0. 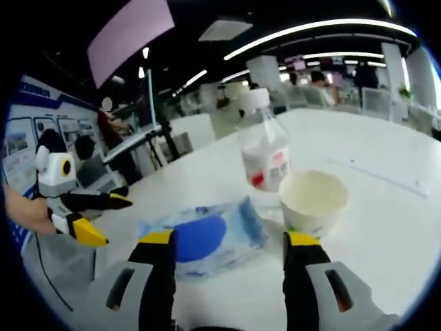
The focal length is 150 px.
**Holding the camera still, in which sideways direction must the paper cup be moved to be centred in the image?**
left

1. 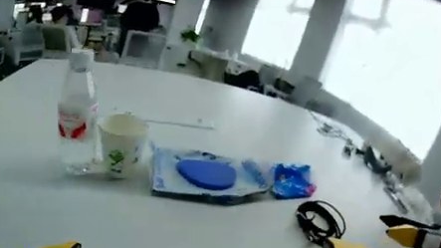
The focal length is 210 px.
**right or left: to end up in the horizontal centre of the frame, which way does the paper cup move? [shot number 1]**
right

